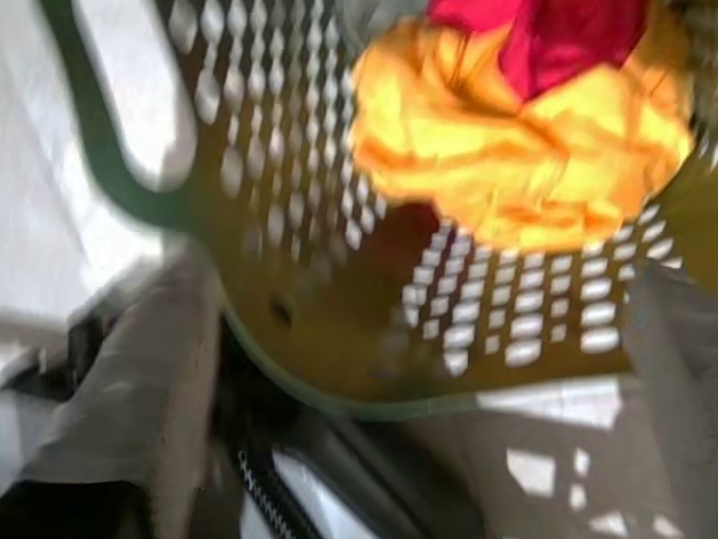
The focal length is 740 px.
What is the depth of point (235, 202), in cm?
40.2
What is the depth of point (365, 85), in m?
0.507
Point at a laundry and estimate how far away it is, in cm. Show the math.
Location: (543, 169)
Edges: (351, 150), (691, 111)
Span in the image = √((691 - 351)² + (150 - 111)²) = 342 px
Physical span ≈ 22.0 cm
Depth = focal length × physical span / span in the image = 740 × 22.0 / 342 = 47.6 cm
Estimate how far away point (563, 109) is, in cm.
46.9
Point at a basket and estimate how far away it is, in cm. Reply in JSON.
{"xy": [381, 344], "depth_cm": 44.1}
